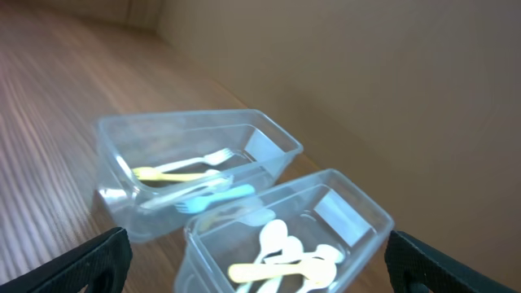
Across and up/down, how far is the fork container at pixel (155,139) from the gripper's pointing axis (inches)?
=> Move 6.1 in left and 3.2 in down.
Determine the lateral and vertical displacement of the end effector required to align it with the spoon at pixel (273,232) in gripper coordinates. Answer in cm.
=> Move the gripper 2.2 cm right and 20.5 cm down.
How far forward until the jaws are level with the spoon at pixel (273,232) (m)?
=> Around 0.228 m to go.
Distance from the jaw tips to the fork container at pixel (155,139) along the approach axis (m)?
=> Approximately 0.285 m.
